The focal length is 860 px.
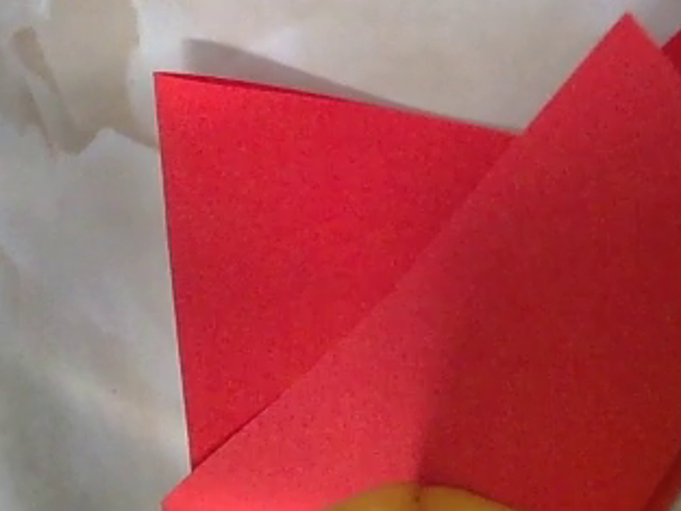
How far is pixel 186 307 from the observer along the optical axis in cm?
12.0

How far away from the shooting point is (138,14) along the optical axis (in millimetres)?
114

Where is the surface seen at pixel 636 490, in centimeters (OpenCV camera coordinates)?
(2.5, 2.0, 7.3)

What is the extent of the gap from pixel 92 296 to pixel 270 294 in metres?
0.05

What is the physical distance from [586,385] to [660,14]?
3.2cm

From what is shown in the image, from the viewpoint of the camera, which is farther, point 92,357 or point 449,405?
point 92,357

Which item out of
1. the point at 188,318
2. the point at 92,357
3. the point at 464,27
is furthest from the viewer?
the point at 92,357

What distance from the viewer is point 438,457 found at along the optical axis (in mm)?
90

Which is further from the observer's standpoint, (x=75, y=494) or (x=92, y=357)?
(x=75, y=494)

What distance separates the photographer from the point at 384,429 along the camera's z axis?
95mm

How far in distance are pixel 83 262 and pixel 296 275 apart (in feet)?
0.19

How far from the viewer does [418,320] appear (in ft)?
0.28

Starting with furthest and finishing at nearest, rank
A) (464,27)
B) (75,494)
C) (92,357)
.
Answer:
1. (75,494)
2. (92,357)
3. (464,27)

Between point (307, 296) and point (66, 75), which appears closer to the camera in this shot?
point (307, 296)

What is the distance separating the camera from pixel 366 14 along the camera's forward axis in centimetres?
8.3

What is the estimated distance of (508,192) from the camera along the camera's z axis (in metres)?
0.07

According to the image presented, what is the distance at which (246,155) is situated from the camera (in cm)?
10.1

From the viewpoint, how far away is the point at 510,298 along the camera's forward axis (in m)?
0.08

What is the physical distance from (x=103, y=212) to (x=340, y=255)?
55 mm

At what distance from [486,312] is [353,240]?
18mm

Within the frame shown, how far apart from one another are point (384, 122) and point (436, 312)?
0.063ft

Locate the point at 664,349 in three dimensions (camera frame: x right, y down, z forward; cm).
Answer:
(2.6, 0.8, 6.7)

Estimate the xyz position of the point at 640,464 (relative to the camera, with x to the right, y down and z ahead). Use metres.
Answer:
(0.026, 0.018, 0.072)
